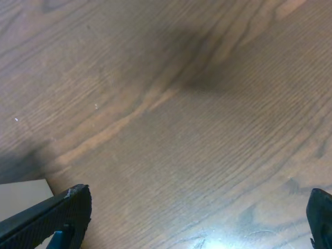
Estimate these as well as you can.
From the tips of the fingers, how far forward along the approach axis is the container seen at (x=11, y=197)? 5.0 inches
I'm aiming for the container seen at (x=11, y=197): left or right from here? left
